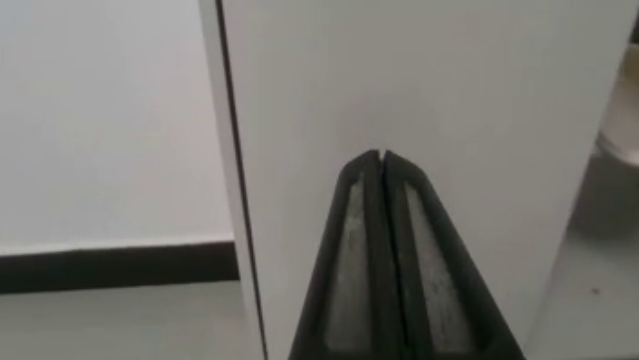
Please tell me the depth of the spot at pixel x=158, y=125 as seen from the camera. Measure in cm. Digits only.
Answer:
58.6
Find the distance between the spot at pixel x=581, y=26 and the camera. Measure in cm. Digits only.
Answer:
29.7
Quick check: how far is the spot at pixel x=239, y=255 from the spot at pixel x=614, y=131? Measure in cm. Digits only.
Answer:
27.4
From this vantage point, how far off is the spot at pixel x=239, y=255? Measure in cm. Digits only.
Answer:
36.6
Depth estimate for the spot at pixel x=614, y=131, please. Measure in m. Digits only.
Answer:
0.415
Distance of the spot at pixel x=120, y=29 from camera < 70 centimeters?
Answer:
Yes.
